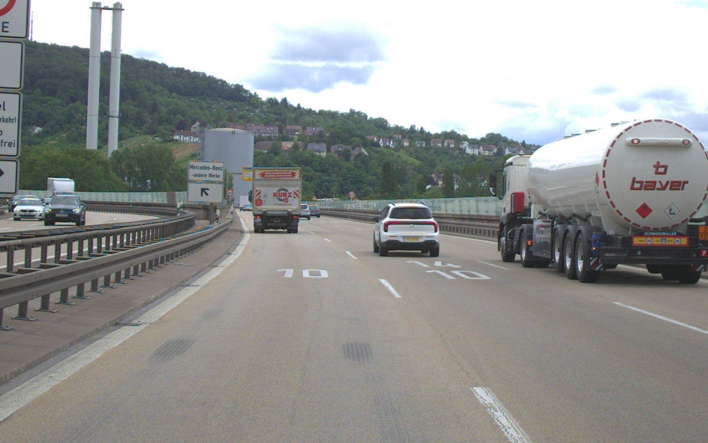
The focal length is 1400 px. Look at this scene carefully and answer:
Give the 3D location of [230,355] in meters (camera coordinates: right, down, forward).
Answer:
(-1.29, 1.39, 14.68)

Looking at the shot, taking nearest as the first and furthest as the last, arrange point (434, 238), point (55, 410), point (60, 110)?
point (55, 410) → point (60, 110) → point (434, 238)

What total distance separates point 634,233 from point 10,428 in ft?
66.8

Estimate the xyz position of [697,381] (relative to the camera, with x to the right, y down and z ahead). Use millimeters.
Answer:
(3180, 1472, 12985)

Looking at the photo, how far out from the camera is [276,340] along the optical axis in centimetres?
1648

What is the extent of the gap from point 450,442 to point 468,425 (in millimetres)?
691

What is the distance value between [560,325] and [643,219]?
30.1ft

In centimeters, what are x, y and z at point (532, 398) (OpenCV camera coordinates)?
(147, 145, 1156)

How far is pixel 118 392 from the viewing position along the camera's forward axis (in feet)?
38.4

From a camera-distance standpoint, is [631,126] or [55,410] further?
[631,126]

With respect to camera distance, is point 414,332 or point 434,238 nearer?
point 414,332

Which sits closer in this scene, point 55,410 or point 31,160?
point 55,410

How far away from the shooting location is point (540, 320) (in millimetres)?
19870

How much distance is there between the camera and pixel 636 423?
1040 cm

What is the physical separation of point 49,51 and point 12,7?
638 mm

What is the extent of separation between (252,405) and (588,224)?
22.0 metres

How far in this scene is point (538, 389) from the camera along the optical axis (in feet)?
40.2

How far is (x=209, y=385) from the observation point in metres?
12.3

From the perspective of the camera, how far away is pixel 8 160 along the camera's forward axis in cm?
1600

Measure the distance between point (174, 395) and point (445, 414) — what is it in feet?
7.80

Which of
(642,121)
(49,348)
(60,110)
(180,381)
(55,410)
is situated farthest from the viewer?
(642,121)

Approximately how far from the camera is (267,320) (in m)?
19.3

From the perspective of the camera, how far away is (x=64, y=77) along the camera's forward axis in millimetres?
16125
